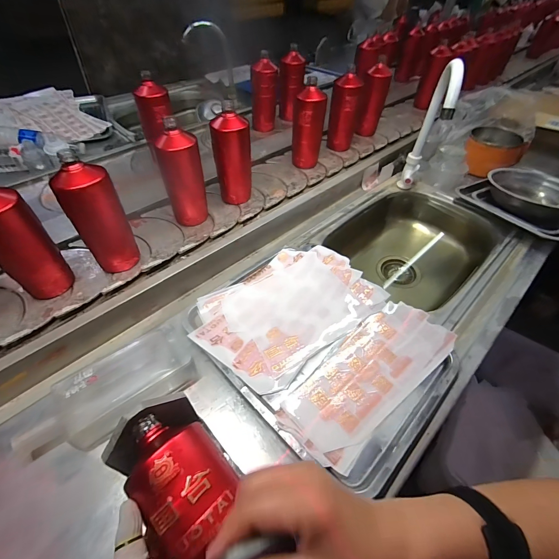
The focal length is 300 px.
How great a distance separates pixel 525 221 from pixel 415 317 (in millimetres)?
411

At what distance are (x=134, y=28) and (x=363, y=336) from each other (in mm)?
1453

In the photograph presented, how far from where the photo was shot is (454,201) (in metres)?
0.801

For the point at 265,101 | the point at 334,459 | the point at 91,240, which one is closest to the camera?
the point at 334,459

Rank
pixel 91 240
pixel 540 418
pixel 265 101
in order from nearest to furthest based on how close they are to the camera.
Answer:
pixel 91 240 → pixel 265 101 → pixel 540 418

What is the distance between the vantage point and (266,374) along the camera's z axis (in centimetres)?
46.6

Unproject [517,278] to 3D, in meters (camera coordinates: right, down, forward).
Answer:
(0.487, -0.001, 0.623)

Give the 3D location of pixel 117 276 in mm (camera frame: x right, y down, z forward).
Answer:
(-309, -6, 573)

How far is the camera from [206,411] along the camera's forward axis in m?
0.436

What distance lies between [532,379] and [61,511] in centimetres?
140.5

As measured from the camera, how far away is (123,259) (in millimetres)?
565

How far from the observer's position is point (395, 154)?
92.8cm

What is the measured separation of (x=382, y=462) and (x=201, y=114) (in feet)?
3.910

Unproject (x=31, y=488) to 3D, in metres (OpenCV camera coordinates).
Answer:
(-0.310, 0.261, 0.380)

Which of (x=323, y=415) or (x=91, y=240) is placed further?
(x=91, y=240)

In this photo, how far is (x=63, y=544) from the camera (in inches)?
13.49

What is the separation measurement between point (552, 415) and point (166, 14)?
2.142 meters

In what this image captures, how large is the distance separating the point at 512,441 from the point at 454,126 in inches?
41.22

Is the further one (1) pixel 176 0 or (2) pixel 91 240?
(1) pixel 176 0

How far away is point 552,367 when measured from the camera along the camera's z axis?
1.063 metres

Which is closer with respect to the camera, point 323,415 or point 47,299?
point 323,415

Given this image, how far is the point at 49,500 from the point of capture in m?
0.373

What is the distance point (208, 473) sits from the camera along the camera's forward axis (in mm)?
274
